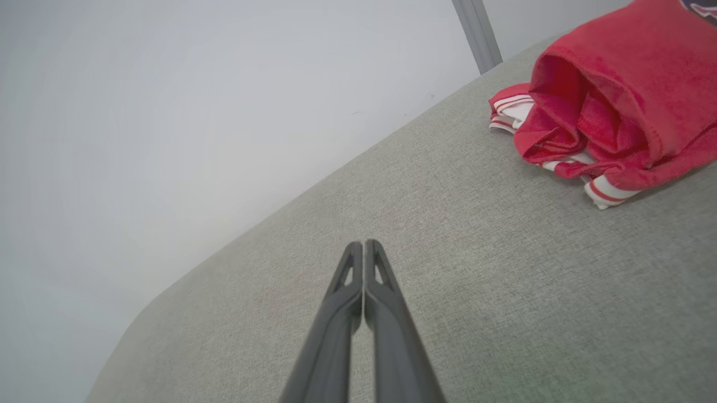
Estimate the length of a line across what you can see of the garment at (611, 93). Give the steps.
Physical size ≈ 10.7 cm
Endpoints: (580, 26), (654, 186)
Size in the image = √((654 − 580)² + (186 − 26)²) = 176 px
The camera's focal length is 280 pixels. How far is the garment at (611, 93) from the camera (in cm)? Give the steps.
Depth = focal length × physical size ÷ size in the image = 280 × 10.7 ÷ 176 = 17.0 cm
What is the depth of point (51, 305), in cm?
73.9
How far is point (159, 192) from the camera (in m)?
0.666
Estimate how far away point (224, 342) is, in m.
0.305
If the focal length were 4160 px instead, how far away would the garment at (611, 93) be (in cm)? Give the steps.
Depth = focal length × physical size ÷ size in the image = 4160 × 10.7 ÷ 176 = 252.9 cm
